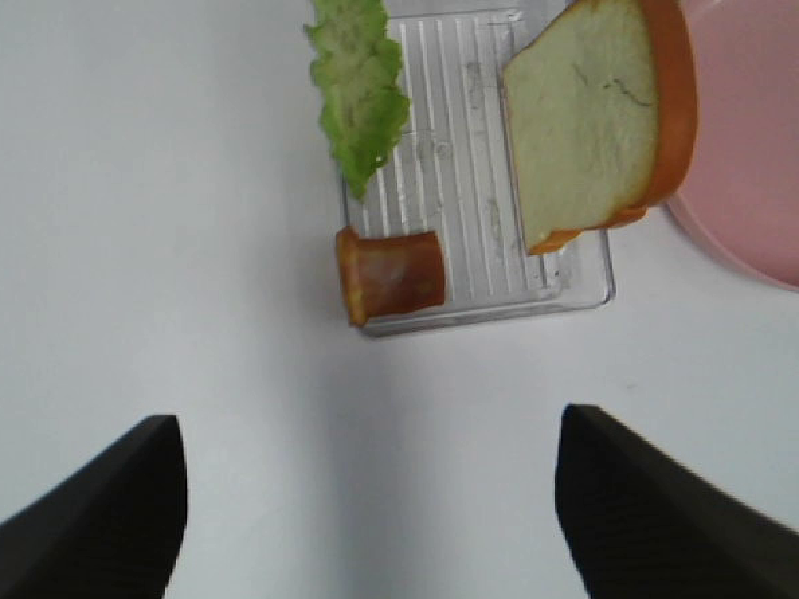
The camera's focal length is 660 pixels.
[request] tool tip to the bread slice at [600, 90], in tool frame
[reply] right by 0.105 metres, up by 0.047 metres and forward by 0.197 metres
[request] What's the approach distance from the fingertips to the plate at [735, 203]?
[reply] 0.282 metres
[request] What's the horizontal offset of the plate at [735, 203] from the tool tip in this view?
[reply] right by 0.222 metres
